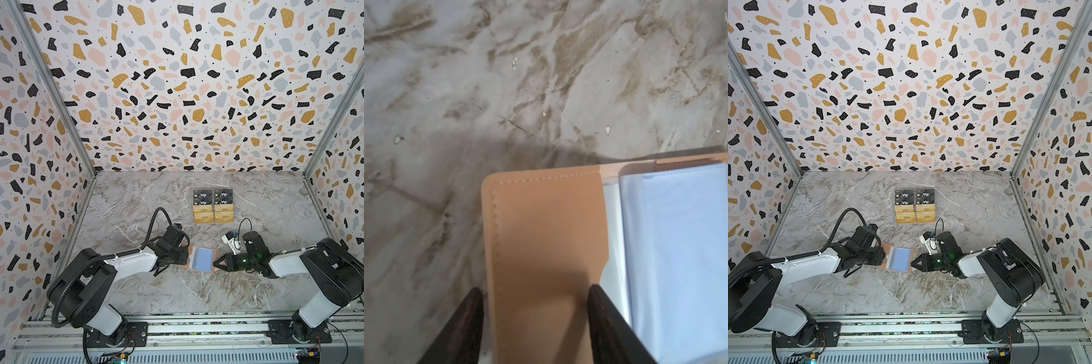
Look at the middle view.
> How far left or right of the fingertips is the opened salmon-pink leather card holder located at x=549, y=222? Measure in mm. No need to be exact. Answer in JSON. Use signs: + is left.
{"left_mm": -6}
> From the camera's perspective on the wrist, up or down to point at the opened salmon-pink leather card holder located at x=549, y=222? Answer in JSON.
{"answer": "up"}
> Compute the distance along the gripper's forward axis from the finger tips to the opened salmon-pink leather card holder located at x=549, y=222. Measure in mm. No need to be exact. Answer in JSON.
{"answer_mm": 18}
